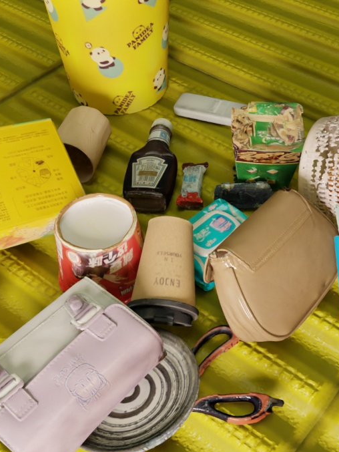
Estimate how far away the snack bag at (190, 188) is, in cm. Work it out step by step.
Edges: (194, 163), (188, 209)
True size parallel to the image plane ≈ 7.5 cm
Size in the image = √((194 - 188)² + (209 - 163)²) = 46 px
Focal length ≈ 610 px
Depth = focal length · true size / size in the image = 610 · 7.5 / 46 = 99.5 cm
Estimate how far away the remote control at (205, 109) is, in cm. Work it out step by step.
Edges: (173, 109), (245, 105)
True size parallel to the image plane ≈ 13.1 cm
Size in the image = √((245 - 173)² + (109 - 105)²) = 72 px
Depth = focal length · true size / size in the image = 610 · 13.1 / 72 = 111.0 cm
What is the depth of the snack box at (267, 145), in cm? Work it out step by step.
Edges: (275, 102), (275, 189)
True size parallel to the image plane ≈ 13.8 cm
Size in the image = 189 - 102 = 87 px
Depth = focal length · true size / size in the image = 610 · 13.8 / 87 = 96.8 cm
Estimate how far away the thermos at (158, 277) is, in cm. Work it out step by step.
Edges: (163, 216), (162, 324)
True size parallel to the image plane ≈ 14.0 cm
Size in the image = √((163 - 162)² + (324 - 216)²) = 108 px
Depth = focal length · true size / size in the image = 610 · 14.0 / 108 = 79.1 cm
